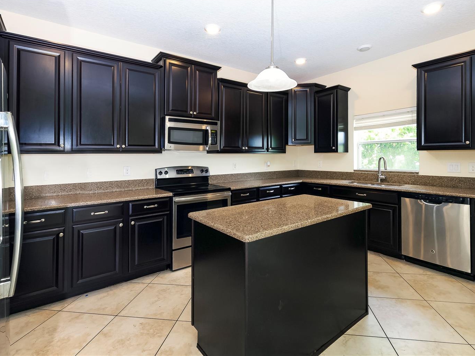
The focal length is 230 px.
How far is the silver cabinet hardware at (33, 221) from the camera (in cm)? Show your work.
Edge pixels: (23, 223), (44, 220)
True size ≈ 18.1 cm
Size in the image = √((44 - 23)² + (223 - 220)²) = 21 px
Distance = focal length × true size / size in the image = 230 × 18.1 / 21 = 198.2 cm
